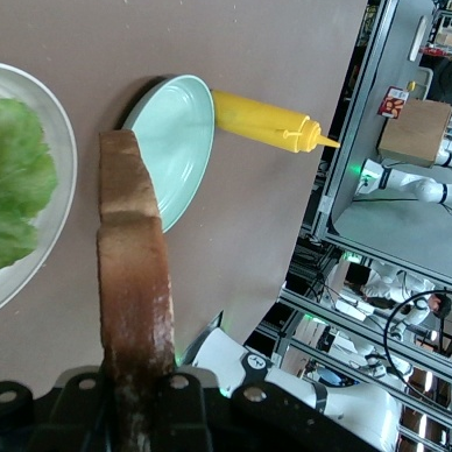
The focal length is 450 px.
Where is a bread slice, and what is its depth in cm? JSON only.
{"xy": [133, 253], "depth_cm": 11.6}
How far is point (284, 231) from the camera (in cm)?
134.8
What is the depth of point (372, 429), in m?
0.824
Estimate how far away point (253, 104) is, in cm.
59.6
